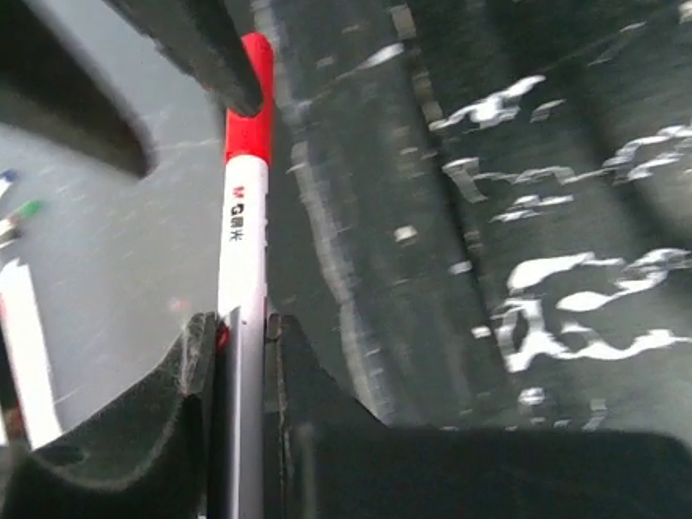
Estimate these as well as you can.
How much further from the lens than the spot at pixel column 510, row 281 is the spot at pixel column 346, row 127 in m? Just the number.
0.045
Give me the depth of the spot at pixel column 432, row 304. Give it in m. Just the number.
0.291
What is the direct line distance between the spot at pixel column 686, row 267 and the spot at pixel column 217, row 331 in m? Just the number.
0.164
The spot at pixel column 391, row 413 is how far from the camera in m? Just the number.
0.311
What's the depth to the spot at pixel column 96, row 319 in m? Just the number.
0.483
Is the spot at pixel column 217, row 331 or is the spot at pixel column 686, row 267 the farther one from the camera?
spot at pixel column 686, row 267
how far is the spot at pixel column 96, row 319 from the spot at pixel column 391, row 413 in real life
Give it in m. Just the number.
0.267
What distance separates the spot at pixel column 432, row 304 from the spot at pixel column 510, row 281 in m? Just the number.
0.038
